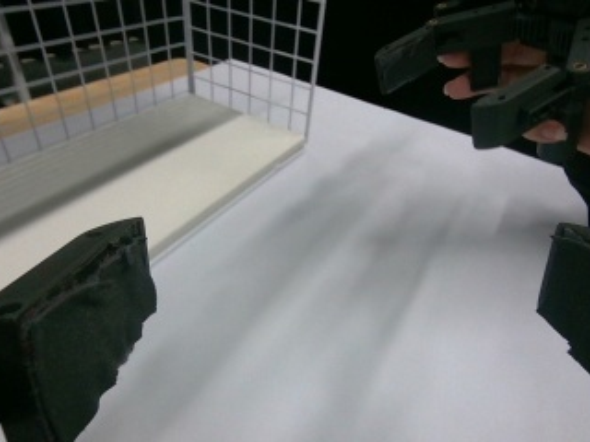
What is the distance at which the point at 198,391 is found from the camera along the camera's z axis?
207 mm

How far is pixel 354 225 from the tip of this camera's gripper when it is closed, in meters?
0.21

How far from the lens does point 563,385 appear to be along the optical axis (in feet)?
0.74

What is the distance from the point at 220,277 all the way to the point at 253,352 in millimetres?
61

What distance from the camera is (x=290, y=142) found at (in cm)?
39.5

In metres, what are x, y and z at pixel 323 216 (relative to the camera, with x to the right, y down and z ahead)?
(0.024, -0.004, 0.330)

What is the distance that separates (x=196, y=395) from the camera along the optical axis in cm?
20.5

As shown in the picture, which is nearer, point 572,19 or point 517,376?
point 572,19

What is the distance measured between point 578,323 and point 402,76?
0.20 metres

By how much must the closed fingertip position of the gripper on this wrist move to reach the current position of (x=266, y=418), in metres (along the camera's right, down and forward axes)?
(-0.027, 0.091, 0.086)

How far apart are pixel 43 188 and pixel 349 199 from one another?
240mm

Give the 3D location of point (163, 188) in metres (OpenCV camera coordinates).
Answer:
(-0.103, -0.025, 0.316)

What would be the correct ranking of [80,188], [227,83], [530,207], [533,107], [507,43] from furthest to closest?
[227,83], [530,207], [80,188], [507,43], [533,107]

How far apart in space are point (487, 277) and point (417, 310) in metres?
0.07

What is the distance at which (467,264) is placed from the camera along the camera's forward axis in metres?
0.30

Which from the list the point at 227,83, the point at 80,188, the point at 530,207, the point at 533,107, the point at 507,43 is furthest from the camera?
the point at 227,83

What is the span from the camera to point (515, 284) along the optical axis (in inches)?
11.37

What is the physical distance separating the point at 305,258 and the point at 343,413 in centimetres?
11.3

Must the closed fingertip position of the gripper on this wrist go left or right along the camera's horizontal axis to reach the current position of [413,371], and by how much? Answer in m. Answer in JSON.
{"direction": "right", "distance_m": 0.055}

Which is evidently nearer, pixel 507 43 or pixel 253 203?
pixel 507 43

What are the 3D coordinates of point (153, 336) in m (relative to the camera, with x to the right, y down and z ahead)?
(-0.080, 0.065, 0.229)

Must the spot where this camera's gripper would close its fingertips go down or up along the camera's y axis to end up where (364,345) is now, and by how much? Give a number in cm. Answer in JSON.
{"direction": "down", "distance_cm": 6.7}

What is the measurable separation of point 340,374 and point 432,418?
5.2 centimetres

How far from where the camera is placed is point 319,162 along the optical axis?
394 millimetres

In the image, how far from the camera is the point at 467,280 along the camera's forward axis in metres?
0.29

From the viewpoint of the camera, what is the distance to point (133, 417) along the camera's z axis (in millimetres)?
194
